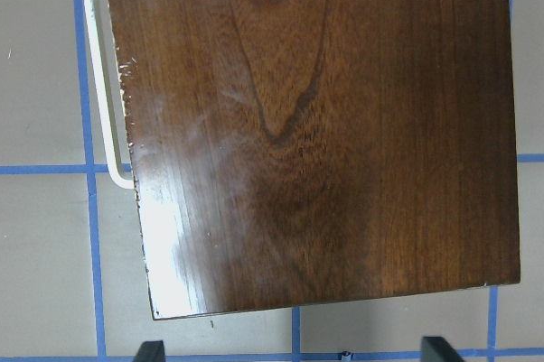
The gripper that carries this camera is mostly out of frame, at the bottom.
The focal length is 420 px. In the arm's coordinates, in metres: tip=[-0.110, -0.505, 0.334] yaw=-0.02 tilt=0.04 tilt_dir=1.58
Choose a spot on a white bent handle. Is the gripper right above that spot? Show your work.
White bent handle: at (103, 87)
Going straight down, the gripper lands at: (277, 267)
Offset right in the picture ≈ -0.137 m
Offset up in the picture ≈ 0.137 m
Picture right, in the arm's axes = (cos(yaw), sin(yaw)) = (cos(-0.02), sin(-0.02)) = (1.000, -0.020)
Picture up, in the arm's axes = (-sin(yaw), cos(yaw)) = (0.020, 1.000)
Move = offset right · picture right + offset up · picture up = -0.137 · (1.000, -0.020) + 0.137 · (0.020, 1.000) = (-0.134, 0.140) m
Goal = tip + move = (-0.110, -0.505) + (-0.134, 0.140) = (-0.244, -0.365) m
Distance to move = √((-0.134)² + 0.140²) = 0.194 m
Lined up (within 0.02 m)? 0.194 ≥ 0.02, so no
